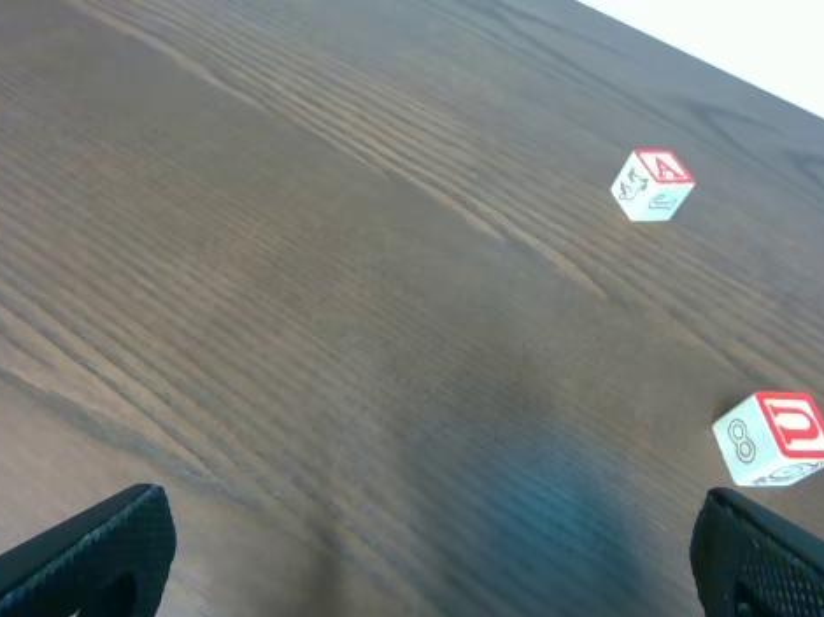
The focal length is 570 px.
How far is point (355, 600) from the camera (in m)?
0.184
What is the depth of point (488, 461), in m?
0.225
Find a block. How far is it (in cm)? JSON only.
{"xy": [777, 440], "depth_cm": 22.9}
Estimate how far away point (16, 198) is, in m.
0.249
